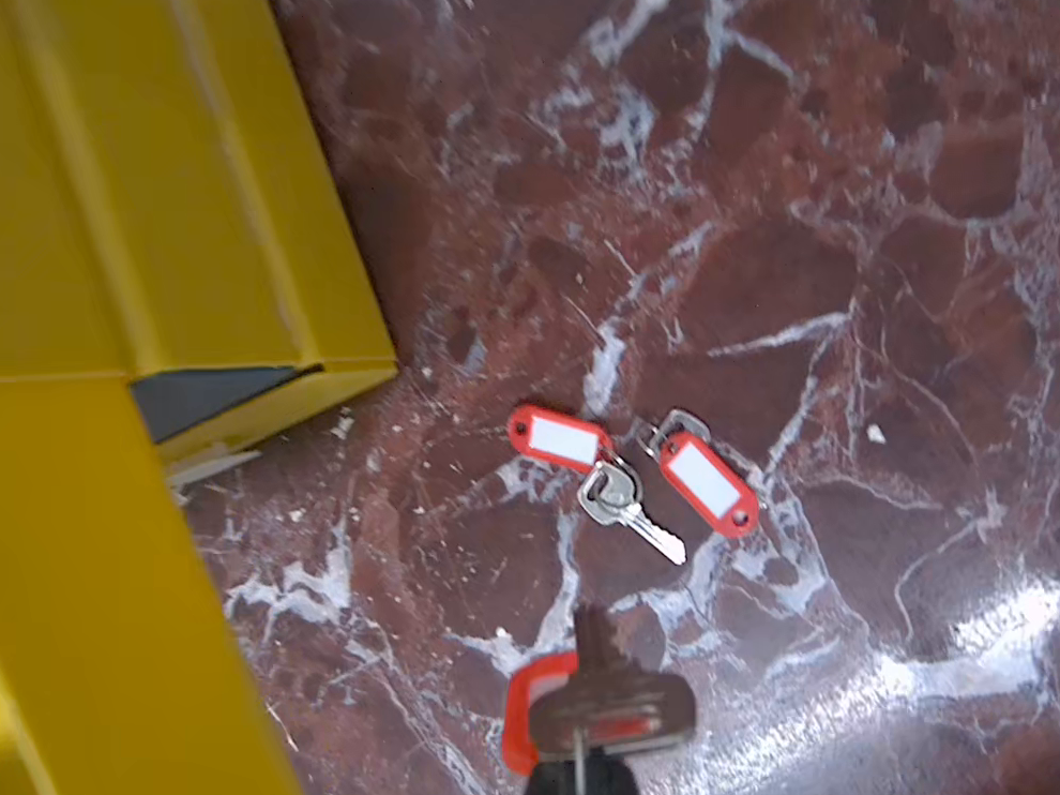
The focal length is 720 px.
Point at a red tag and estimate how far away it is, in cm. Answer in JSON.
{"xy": [545, 434], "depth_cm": 32.5}
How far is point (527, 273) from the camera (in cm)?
32.9
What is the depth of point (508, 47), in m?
0.327
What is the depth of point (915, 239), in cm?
28.8
